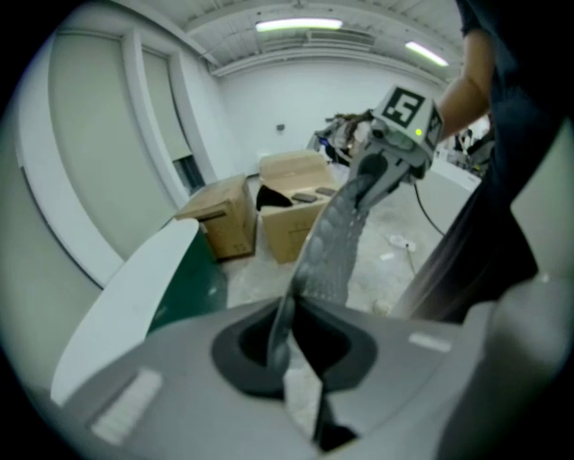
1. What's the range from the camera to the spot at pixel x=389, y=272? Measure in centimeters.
About 78.5 cm.
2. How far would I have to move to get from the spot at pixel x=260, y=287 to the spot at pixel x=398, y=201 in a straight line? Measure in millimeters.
Somewhere around 1823 mm.
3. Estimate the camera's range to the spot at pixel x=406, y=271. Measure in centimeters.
Roughly 75.0 cm.
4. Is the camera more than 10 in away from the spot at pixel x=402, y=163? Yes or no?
No.
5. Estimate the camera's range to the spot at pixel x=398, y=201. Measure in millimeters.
1403 mm from the camera.
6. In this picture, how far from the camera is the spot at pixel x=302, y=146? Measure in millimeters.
Roughly 2856 mm from the viewpoint.
